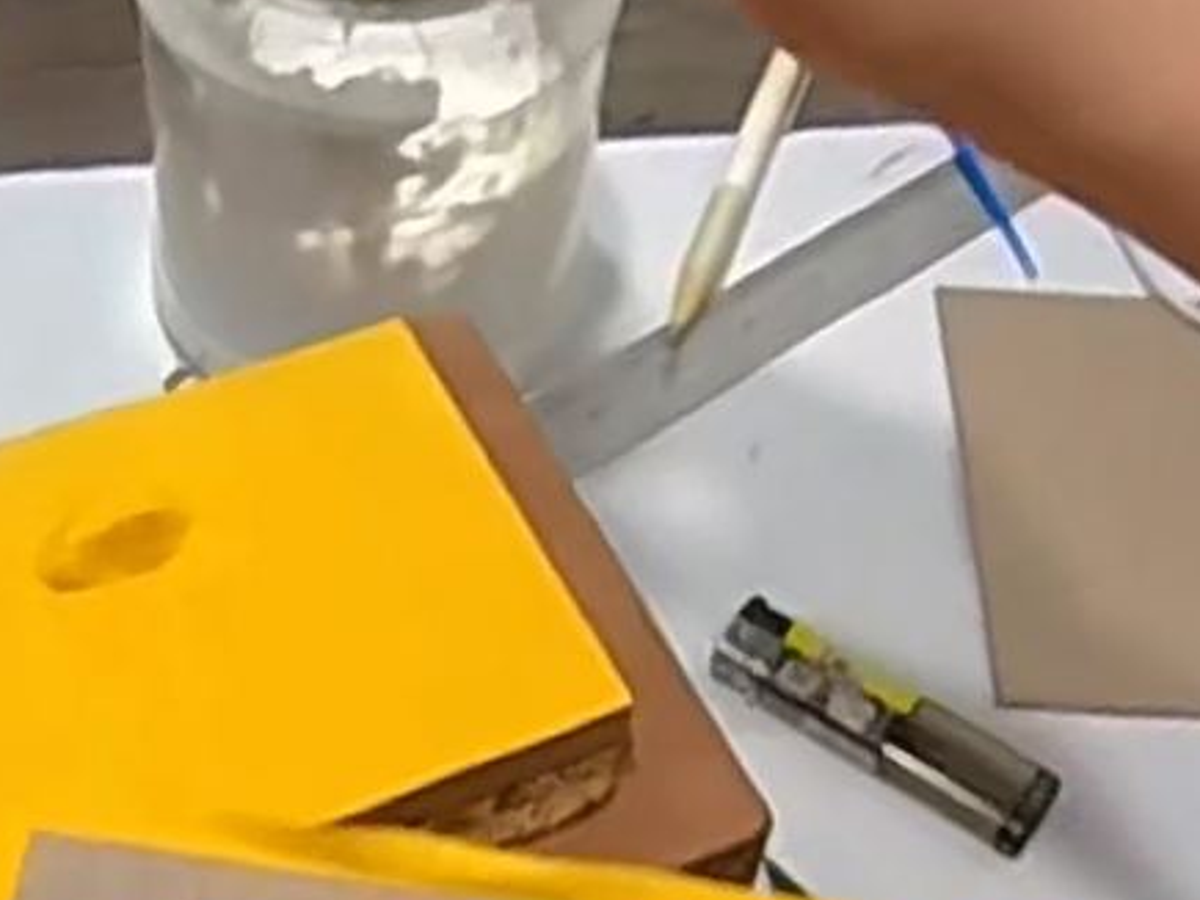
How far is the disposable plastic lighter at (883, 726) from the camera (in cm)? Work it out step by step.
Edge pixels: (726, 625), (1046, 821)
Physical span ≈ 8.6 cm
Span in the image = sqrt((1046 - 726)^2 + (821 - 625)^2) = 375 px
Focal length ≈ 2140 px
Distance from the camera = focal length * physical span / span in the image = 2140 * 8.6 / 375 = 49.1 cm
